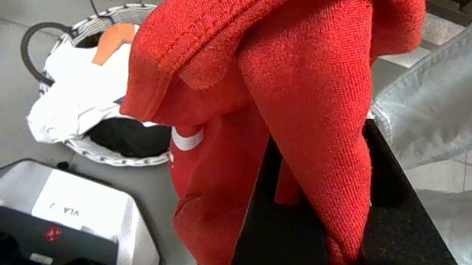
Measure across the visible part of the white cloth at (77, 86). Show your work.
Actual size ≈ 18.3 cm
Edges: (73, 137), (81, 48)
Size in the image = √((81 - 73)² + (137 - 48)²) = 89 px
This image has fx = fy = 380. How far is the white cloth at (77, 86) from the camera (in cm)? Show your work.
Depth = focal length × actual size / size in the image = 380 × 18.3 / 89 = 78.1 cm
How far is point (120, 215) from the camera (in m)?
0.765
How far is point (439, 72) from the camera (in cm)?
58.8
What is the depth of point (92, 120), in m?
0.729
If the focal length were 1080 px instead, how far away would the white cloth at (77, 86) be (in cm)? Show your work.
Depth = focal length × actual size / size in the image = 1080 × 18.3 / 89 = 222.1 cm
